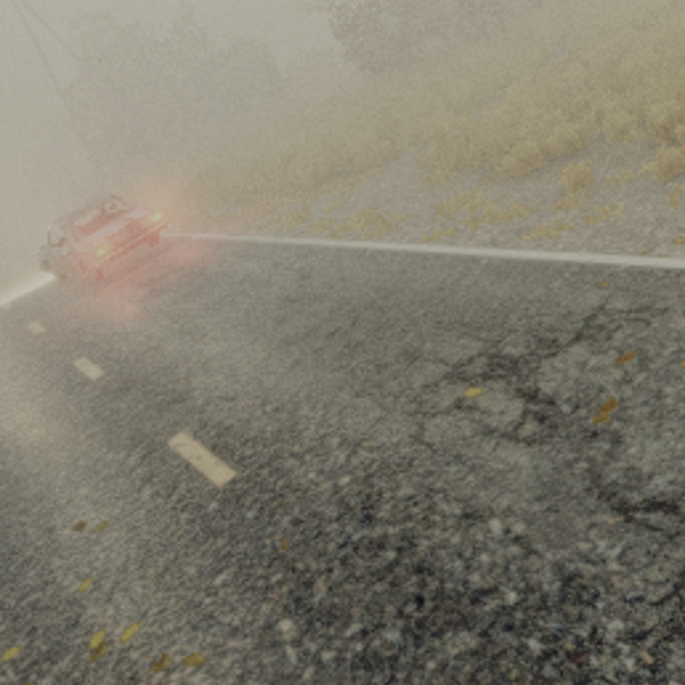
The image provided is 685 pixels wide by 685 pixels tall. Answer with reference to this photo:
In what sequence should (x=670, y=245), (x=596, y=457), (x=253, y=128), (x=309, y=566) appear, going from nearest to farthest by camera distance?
1. (x=596, y=457)
2. (x=309, y=566)
3. (x=670, y=245)
4. (x=253, y=128)

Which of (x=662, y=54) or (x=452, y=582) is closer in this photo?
(x=452, y=582)

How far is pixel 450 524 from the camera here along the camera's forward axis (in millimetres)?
5106

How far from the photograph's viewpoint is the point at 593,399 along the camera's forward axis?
18.1ft

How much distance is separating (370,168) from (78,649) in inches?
464

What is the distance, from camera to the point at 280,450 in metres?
6.98

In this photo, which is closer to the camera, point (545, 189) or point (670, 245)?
point (670, 245)

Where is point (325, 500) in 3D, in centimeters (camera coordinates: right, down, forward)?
(-12, 103, 599)

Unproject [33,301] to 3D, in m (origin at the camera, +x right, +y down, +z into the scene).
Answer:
(-6.96, -1.04, 19.29)

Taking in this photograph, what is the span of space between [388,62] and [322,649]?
23389mm

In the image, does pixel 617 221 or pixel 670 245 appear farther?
pixel 617 221

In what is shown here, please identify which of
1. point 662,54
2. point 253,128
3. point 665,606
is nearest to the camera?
point 665,606

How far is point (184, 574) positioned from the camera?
6.07 metres

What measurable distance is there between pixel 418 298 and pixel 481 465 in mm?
3320

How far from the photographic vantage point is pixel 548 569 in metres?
4.42

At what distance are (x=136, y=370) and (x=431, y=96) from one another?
11.1 m

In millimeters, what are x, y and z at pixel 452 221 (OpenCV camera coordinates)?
(1433, -1621, 10918)

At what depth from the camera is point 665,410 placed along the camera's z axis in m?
5.08

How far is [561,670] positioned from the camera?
152 inches

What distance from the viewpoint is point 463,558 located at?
4794mm
